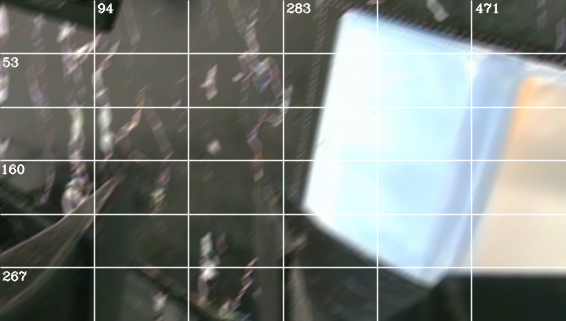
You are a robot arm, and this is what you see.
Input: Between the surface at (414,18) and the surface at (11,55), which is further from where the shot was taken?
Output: the surface at (11,55)
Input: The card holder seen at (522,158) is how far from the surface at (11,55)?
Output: 37.2 cm
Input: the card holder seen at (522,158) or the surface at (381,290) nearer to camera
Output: the surface at (381,290)
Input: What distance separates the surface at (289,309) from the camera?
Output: 9.2 cm
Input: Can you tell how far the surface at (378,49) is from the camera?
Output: 23.7 cm
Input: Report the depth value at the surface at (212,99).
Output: 31.4 cm
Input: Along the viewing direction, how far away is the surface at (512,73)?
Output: 21.1 cm
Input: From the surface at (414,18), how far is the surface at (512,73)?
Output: 4.3 cm
